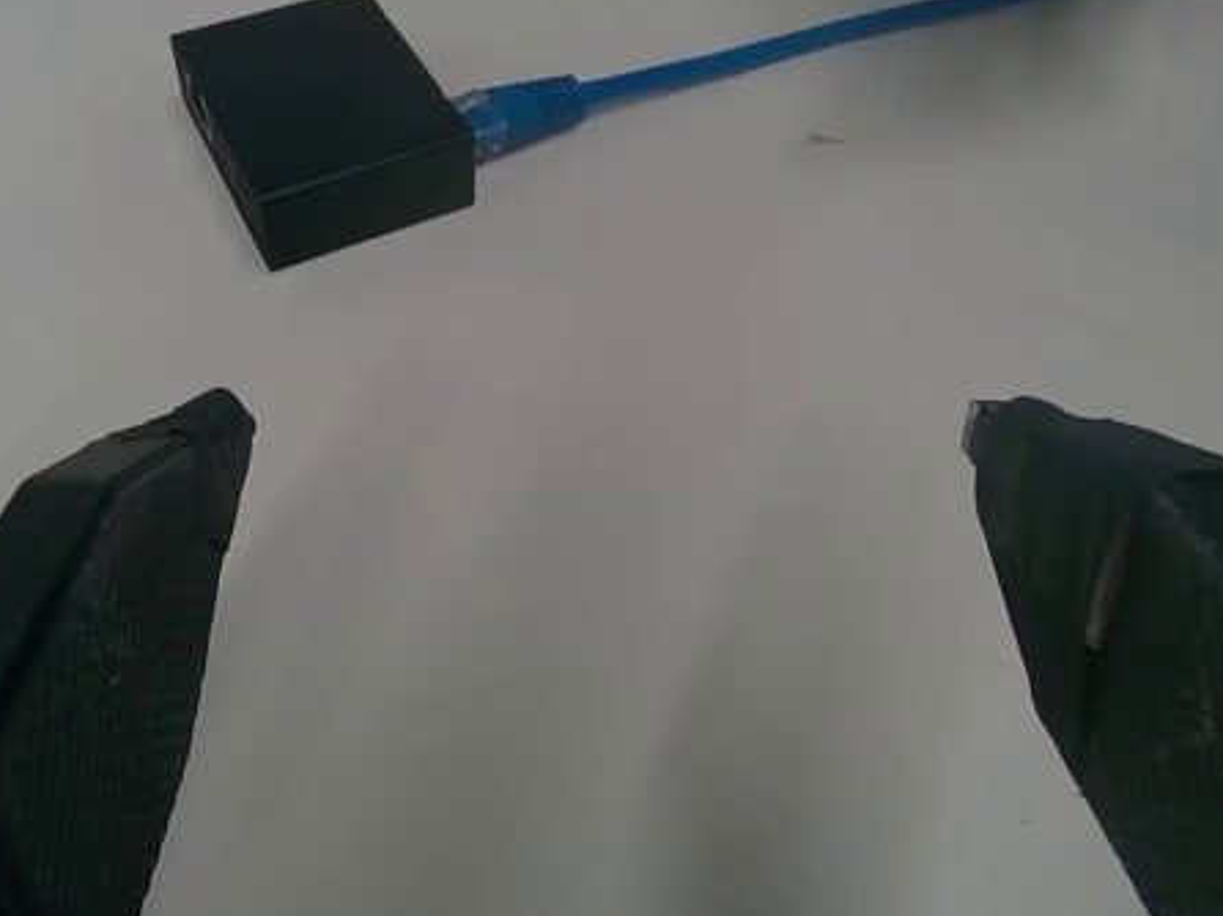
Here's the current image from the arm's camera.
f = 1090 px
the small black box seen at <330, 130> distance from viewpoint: 20.7 centimeters.
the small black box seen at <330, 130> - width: 4.5 centimeters.
